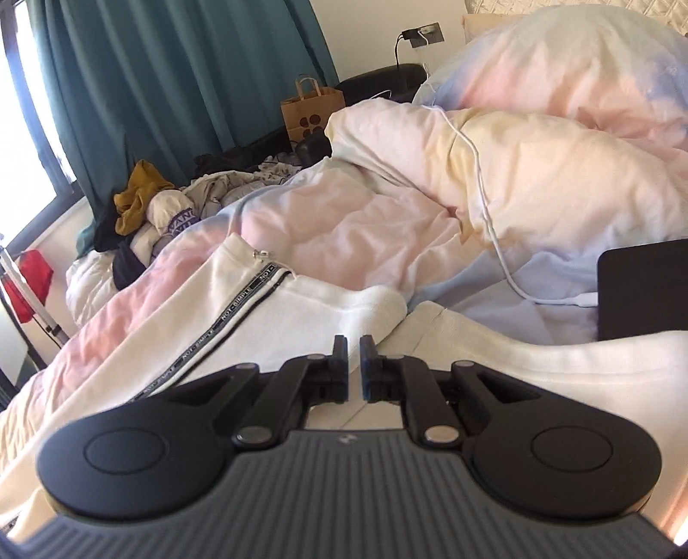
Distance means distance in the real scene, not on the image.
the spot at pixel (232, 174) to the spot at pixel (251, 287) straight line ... 0.82 m
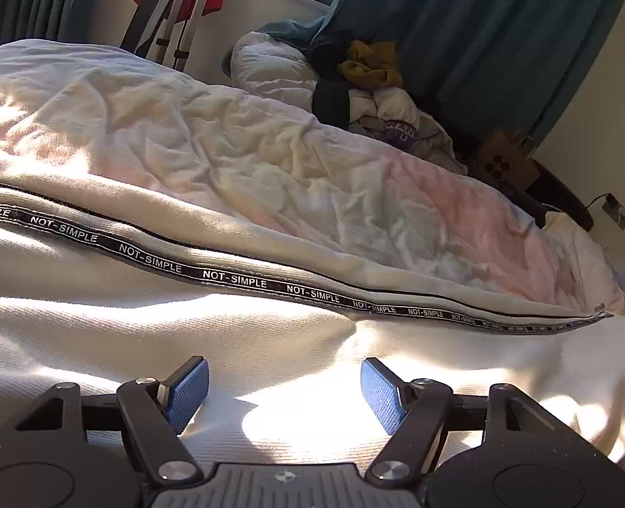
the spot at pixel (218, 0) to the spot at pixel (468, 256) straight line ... 1.29 m
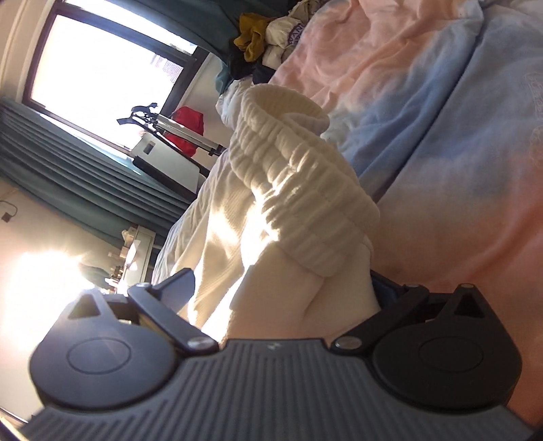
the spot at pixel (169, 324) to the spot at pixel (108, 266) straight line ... 2.19 m
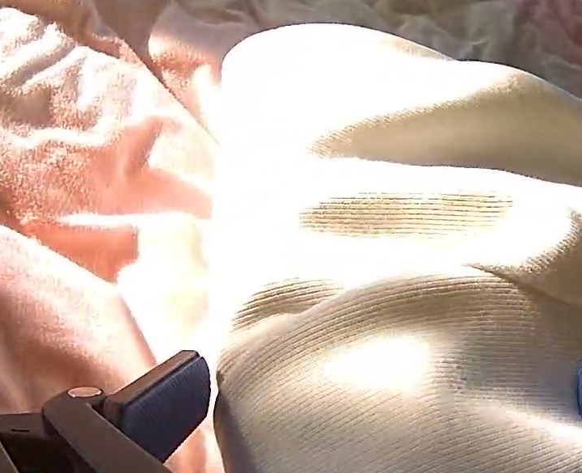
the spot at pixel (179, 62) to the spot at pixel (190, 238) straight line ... 0.11 m
